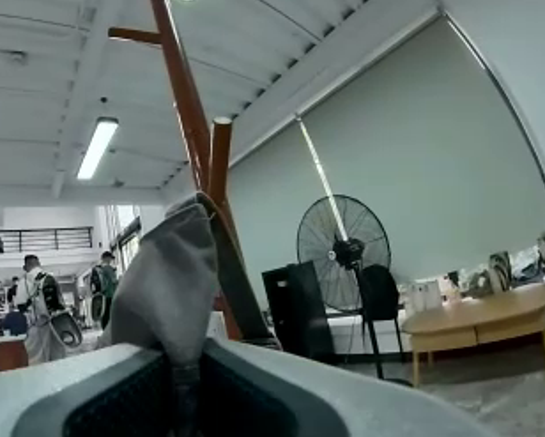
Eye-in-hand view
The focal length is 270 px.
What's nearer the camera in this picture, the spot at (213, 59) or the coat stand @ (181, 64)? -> coat stand @ (181, 64)
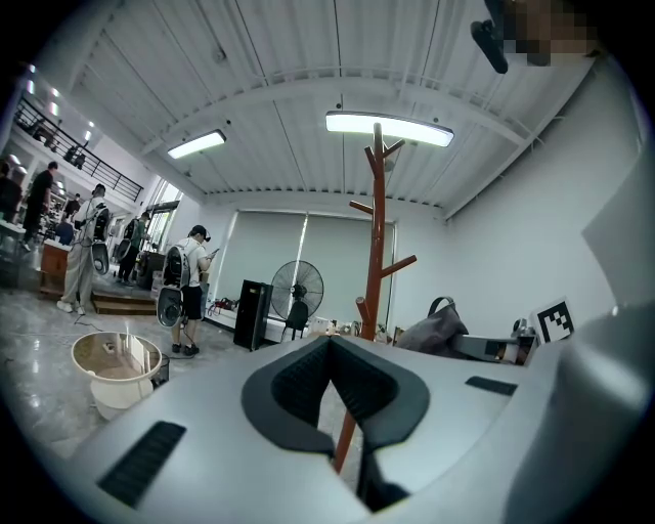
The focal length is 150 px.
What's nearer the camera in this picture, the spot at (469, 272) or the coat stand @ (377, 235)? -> coat stand @ (377, 235)
